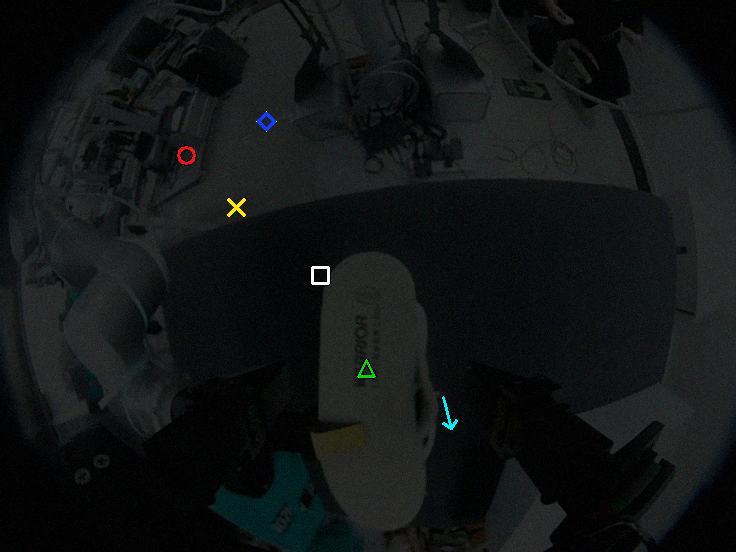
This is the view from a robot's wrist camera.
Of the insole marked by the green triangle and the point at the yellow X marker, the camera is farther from the point at the yellow X marker.
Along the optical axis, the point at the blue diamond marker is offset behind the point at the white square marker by 0.810m.
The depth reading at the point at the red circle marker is 1.242m.
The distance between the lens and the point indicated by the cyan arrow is 0.307m.
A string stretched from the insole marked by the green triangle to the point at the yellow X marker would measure 1.423m.
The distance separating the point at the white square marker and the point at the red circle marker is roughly 1.902m.
